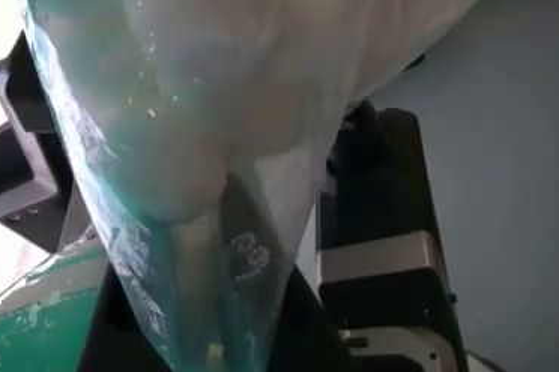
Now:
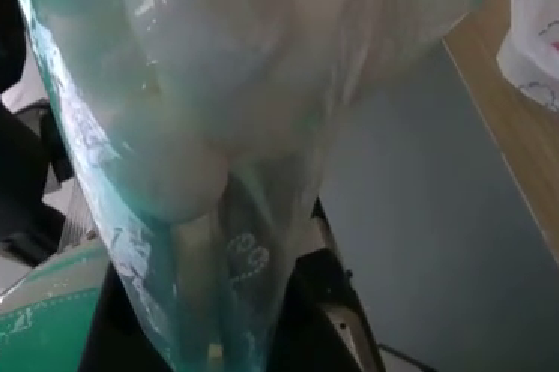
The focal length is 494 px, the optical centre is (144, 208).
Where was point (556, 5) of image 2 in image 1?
out of view
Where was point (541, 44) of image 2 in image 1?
out of view
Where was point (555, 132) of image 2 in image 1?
out of view
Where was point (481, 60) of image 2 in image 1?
out of view
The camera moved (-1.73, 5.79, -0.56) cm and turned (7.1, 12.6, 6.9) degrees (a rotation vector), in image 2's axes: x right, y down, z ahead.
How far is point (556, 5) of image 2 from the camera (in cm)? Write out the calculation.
Match in image 1: out of view, so can't triangulate
Depth ≈ 40.0 cm
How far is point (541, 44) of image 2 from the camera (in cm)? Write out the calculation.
Match in image 1: out of view, so can't triangulate
Depth ≈ 40.4 cm
